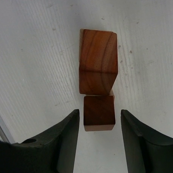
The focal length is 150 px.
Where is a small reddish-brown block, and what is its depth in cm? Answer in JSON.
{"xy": [98, 117], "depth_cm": 14.9}
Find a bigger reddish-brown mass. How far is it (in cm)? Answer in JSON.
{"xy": [97, 62], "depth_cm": 12.3}
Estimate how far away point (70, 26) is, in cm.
16.5
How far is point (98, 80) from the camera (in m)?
0.13
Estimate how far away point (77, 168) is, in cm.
23.2
